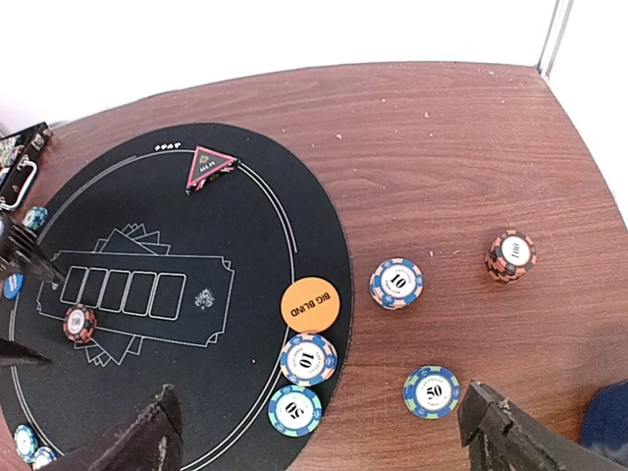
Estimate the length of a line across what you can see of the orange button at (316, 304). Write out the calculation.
True span ≈ 4.9 cm
Edges: (281, 304), (340, 304)
Span in the image = 340 − 281 = 59 px
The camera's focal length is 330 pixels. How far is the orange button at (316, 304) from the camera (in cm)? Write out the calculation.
Distance = focal length × true span ÷ span in the image = 330 × 4.9 ÷ 59 = 27.4 cm
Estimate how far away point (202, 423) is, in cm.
23.0
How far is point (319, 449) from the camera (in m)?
0.214
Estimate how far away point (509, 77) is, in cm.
40.4
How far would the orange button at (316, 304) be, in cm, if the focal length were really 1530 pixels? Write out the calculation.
Distance = focal length × true span ÷ span in the image = 1530 × 4.9 ÷ 59 = 127.1 cm
